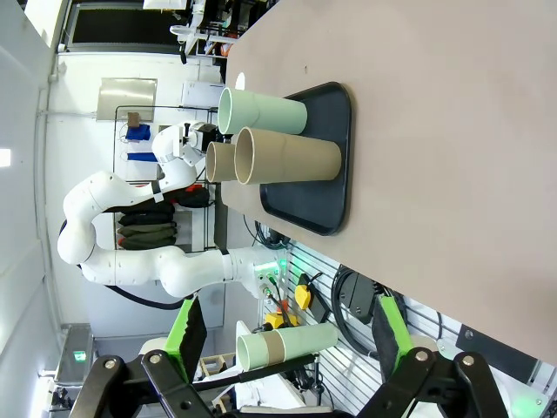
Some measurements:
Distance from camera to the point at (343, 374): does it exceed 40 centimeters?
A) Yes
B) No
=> A) Yes
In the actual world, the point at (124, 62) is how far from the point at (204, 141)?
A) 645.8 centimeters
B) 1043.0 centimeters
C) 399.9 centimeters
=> C) 399.9 centimeters
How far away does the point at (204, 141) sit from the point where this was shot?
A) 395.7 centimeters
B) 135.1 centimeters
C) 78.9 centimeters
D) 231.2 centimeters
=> C) 78.9 centimeters
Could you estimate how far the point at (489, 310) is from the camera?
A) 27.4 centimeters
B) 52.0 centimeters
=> A) 27.4 centimeters
